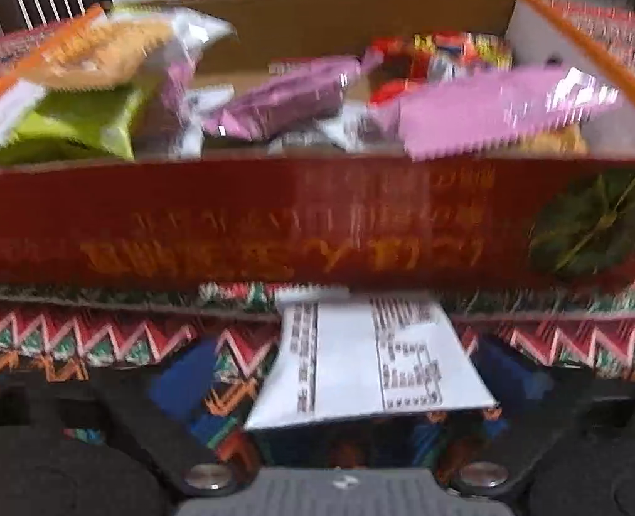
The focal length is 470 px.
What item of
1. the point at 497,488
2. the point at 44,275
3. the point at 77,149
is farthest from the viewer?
the point at 44,275

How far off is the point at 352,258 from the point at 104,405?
0.103 meters

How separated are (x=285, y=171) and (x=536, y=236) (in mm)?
90

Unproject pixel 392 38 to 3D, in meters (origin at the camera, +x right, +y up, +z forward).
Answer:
(0.053, 0.158, 0.310)

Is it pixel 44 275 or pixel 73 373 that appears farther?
pixel 44 275

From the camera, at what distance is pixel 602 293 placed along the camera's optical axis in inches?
6.70

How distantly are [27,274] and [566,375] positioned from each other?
0.207 metres

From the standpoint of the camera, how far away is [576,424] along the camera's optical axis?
7.0 centimetres

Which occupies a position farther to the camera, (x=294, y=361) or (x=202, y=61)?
(x=202, y=61)

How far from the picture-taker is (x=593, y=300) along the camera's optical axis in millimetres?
168

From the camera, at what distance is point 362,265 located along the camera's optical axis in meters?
0.166

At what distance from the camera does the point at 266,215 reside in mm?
148

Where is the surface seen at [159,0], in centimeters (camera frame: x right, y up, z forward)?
(-12.0, 18.6, 29.4)

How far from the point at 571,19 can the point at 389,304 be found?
0.470 meters

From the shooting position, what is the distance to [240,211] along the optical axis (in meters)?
0.147

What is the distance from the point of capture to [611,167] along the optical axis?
0.417 ft

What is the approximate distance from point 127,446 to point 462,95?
0.138 metres

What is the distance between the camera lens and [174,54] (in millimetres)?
160

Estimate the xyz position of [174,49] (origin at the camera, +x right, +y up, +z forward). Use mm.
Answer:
(-55, 77, 159)

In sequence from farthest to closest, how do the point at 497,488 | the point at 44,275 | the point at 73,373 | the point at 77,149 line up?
1. the point at 44,275
2. the point at 73,373
3. the point at 77,149
4. the point at 497,488

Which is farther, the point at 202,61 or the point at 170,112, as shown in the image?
the point at 202,61

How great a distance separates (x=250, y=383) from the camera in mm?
157

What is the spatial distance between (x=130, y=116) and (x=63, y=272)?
0.075 m
